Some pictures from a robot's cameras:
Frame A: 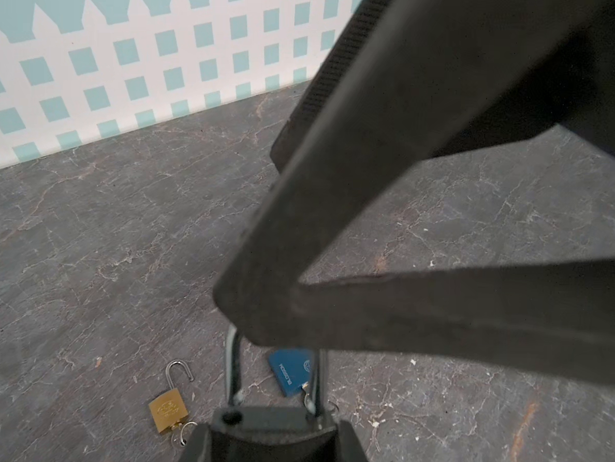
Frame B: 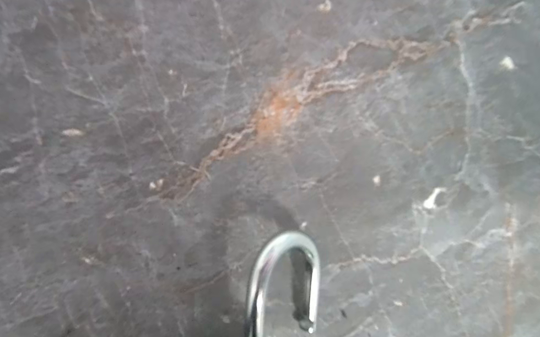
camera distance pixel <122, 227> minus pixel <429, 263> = -1.3 inches
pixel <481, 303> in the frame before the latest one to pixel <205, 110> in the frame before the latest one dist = 22.8 inches
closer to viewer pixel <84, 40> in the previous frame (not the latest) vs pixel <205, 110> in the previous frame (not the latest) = pixel <84, 40> in the previous frame (not the latest)
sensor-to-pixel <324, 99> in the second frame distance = 4.4 inches
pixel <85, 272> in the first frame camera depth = 13.5 inches
